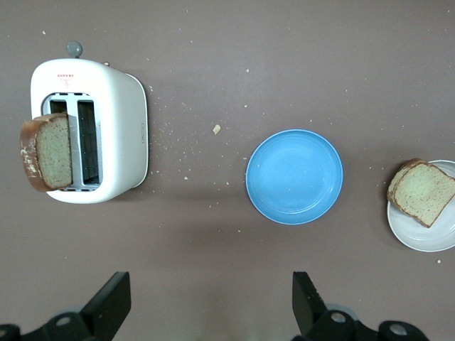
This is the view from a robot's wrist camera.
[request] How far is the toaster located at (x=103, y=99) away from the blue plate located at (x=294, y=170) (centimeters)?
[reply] 37.9
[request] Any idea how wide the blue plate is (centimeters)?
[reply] 19.7
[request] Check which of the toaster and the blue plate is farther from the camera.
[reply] blue plate
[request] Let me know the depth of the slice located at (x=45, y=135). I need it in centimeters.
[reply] 36.2
